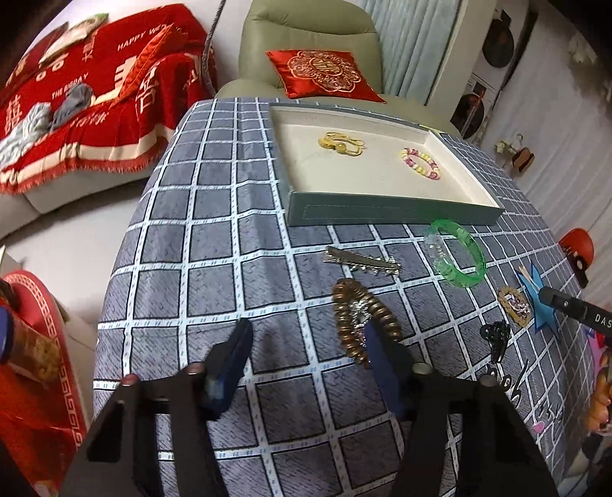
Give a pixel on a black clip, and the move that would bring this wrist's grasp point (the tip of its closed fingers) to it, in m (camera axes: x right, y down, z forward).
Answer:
(496, 336), offset (0.156, 0.028, 0.012)

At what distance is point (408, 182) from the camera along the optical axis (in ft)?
0.843

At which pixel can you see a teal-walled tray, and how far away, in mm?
[382,214], 196 mm

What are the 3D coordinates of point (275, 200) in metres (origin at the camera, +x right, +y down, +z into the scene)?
(-0.029, -0.054, 0.203)

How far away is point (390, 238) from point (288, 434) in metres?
0.171

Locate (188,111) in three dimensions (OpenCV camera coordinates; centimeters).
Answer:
(-21.7, -27.0, 32.1)

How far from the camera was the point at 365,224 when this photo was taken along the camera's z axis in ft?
0.666

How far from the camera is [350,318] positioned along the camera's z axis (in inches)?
5.82

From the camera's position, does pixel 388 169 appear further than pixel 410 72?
No

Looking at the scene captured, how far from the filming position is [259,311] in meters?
0.144

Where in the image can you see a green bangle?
(456,258)

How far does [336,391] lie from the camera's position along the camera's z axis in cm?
12.2

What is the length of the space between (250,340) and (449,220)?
230mm

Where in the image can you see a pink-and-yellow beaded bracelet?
[420,163]

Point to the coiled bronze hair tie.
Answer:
[362, 317]

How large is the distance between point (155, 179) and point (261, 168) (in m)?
0.112

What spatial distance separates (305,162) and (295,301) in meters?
0.160

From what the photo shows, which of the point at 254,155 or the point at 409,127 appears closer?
the point at 254,155

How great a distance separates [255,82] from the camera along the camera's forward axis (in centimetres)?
63.7

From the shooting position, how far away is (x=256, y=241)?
17.3 centimetres

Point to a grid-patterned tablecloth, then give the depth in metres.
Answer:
(214, 244), 0.168 metres

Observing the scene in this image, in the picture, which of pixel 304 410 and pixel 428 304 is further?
pixel 428 304

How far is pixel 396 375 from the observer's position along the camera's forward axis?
71 mm
